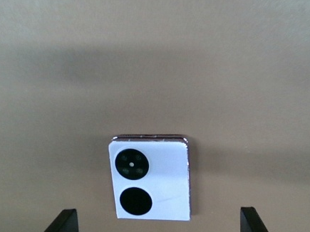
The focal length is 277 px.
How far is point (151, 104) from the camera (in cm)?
24.9
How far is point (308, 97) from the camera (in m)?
0.230
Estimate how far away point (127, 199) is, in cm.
26.0
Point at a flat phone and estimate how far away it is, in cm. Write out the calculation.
Position in the image: (153, 178)
Endpoints: (112, 178), (189, 178)
Apparent size = 189 - 112 = 77 px
True size ≈ 7.1 cm
Depth = focal length × true size / apparent size = 277 × 7.1 / 77 = 25.5 cm
